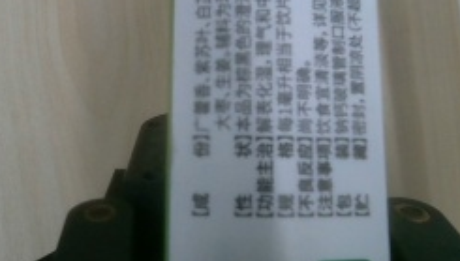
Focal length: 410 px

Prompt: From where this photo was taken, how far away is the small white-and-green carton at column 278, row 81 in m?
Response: It's 0.066 metres away.

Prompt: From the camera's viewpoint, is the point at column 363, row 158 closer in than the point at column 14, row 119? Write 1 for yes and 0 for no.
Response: 1

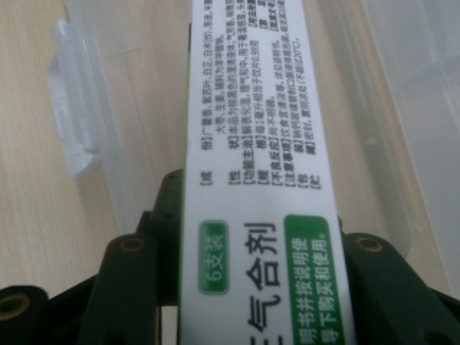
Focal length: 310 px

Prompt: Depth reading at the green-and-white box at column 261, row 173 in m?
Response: About 0.072 metres.

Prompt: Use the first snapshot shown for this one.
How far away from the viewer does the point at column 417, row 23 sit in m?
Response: Close to 0.176 metres.

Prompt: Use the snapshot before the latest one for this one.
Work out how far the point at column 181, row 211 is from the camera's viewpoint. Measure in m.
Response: About 0.062 metres from the camera.

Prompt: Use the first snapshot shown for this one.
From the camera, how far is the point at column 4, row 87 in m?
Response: It's 0.148 metres away.

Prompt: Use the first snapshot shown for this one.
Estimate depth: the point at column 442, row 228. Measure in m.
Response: The camera is 0.075 metres from the point at column 442, row 228.

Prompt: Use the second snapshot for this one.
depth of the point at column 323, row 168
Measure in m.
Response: I'd say 0.075 metres.

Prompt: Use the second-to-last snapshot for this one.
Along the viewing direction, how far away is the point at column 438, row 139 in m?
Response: Around 0.178 metres.

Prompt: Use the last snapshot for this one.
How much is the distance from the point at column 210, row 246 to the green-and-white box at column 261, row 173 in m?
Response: Roughly 0.020 metres in a straight line.

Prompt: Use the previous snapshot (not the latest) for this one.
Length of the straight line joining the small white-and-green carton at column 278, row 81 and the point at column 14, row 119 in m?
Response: Roughly 0.122 metres.

